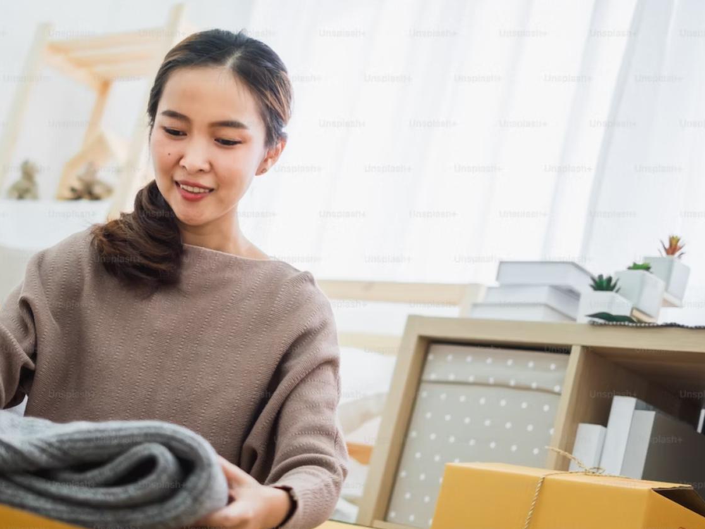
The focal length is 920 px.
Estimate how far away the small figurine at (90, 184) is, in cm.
265.6
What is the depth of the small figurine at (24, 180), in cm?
272.7
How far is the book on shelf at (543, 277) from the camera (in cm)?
147.9
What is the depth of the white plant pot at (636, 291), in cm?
137.5
